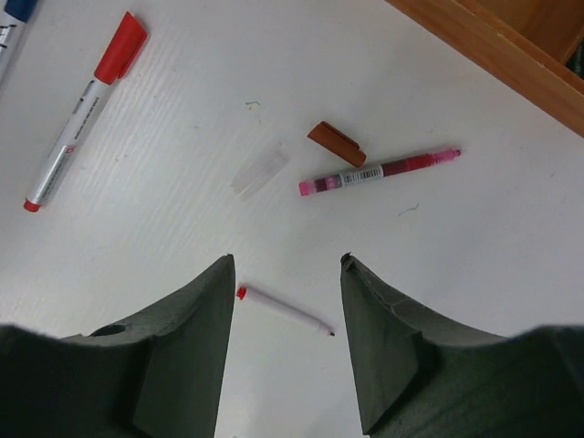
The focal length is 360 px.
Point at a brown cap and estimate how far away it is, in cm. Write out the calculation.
Pixel: (329, 137)
Edges: (314, 127), (364, 160)
Size in the image = √((364 − 314)² + (160 − 127)²) = 60 px
Actual size ≈ 4.1 cm
Depth = focal length × actual size / size in the image = 360 × 4.1 / 60 = 24.6 cm
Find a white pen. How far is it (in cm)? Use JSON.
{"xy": [130, 36], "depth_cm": 20.4}
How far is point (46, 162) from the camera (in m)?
0.224
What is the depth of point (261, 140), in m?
0.238
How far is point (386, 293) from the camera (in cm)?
10.2
